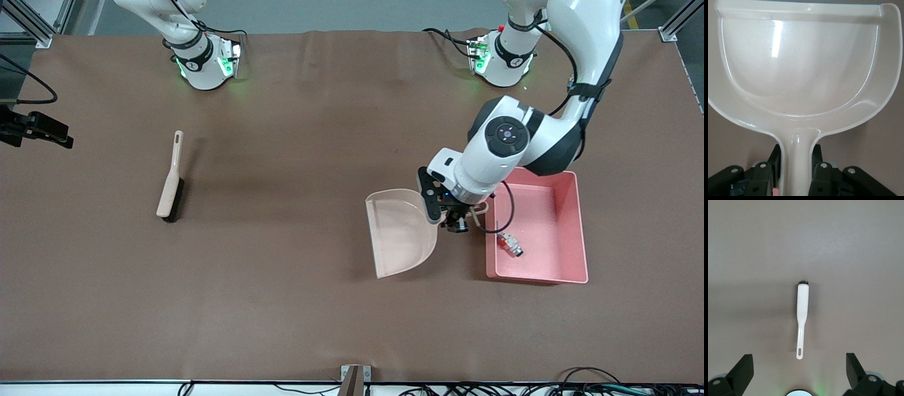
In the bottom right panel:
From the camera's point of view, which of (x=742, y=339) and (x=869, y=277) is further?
(x=742, y=339)

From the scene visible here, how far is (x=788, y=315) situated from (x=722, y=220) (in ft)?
1.339

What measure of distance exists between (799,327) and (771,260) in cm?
26.6

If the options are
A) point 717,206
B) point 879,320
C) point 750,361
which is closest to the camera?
point 750,361

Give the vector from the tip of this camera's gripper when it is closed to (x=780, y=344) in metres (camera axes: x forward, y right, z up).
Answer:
(0.494, -0.098, -0.134)

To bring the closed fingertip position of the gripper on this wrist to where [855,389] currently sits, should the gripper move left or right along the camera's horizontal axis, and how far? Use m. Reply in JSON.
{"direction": "right", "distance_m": 0.034}

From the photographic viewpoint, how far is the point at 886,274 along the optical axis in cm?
59.5

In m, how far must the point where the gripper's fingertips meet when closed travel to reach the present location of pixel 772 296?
0.468

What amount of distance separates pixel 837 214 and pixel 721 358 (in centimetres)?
72.5

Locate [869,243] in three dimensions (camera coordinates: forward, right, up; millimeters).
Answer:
(568, 232, 197)

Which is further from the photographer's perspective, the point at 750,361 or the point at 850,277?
the point at 850,277

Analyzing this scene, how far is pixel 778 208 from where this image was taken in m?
0.539

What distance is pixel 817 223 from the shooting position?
551mm

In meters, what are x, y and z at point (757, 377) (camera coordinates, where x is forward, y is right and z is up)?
(0.691, -0.212, -0.349)

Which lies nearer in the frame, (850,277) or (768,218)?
(768,218)

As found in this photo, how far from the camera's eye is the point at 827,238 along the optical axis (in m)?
0.563

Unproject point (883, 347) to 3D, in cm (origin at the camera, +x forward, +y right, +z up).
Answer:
(66.6, 33.1, -21.3)

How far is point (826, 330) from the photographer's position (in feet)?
2.117

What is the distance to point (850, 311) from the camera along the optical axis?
62.7cm

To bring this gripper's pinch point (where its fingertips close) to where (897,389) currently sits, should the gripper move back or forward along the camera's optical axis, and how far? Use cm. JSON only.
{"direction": "back", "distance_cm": 6.7}

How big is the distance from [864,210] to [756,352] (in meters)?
0.684

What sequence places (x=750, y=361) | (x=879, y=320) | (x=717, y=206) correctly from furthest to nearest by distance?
(x=879, y=320)
(x=717, y=206)
(x=750, y=361)

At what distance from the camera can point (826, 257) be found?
1.897 ft

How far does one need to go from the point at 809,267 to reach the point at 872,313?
0.315m

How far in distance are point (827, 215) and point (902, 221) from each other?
268 millimetres

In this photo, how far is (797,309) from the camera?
586 mm

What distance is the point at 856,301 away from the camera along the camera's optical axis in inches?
24.33
